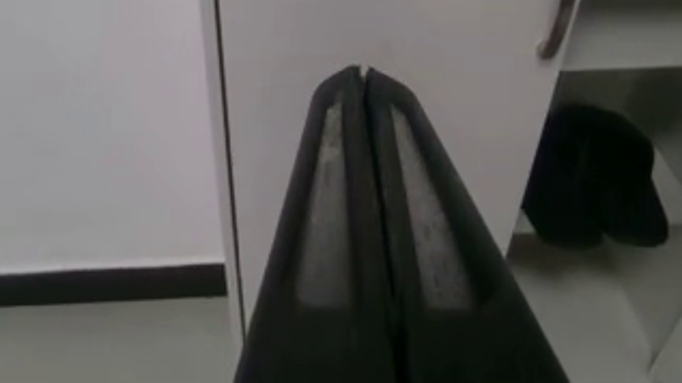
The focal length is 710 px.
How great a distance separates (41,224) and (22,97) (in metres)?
0.202

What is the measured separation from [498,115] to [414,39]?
95 millimetres

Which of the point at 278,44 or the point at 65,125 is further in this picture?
the point at 65,125

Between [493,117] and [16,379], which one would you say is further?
[16,379]

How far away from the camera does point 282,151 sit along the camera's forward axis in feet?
1.570

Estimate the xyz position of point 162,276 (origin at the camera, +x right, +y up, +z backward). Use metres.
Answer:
(-0.242, -0.113, -0.958)

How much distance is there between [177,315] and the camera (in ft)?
3.203

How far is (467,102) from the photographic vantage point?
1.566 ft

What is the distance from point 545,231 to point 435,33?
1.005 feet

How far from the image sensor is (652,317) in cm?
81.3

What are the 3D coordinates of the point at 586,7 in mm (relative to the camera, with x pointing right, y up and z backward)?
(209, 158, -605)

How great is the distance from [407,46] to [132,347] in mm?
666

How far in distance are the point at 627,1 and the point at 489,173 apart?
0.232m

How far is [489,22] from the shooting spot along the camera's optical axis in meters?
0.433

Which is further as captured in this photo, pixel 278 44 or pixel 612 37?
pixel 612 37

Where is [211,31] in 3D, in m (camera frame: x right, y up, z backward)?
(-0.075, 0.092, -0.398)

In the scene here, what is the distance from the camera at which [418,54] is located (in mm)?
441

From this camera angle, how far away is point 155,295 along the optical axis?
983 mm

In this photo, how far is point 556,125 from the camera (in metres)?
0.766

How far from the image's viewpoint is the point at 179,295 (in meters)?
0.988

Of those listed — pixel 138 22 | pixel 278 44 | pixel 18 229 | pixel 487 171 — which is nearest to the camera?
pixel 278 44

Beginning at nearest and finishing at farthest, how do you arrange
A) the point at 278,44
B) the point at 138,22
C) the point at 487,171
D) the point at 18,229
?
the point at 278,44 → the point at 487,171 → the point at 138,22 → the point at 18,229

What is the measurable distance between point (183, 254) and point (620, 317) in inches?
21.48
